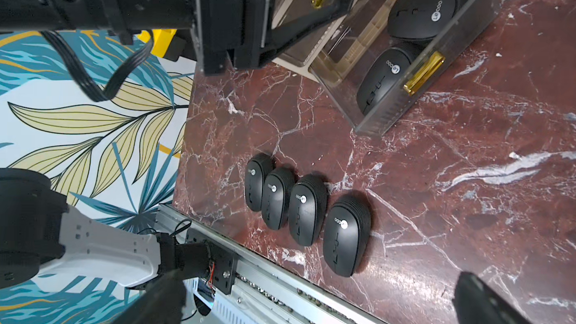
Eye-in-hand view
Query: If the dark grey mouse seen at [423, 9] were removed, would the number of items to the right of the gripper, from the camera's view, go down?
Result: yes
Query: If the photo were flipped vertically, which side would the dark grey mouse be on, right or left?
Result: right
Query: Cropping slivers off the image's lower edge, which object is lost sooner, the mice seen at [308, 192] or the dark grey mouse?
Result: the mice
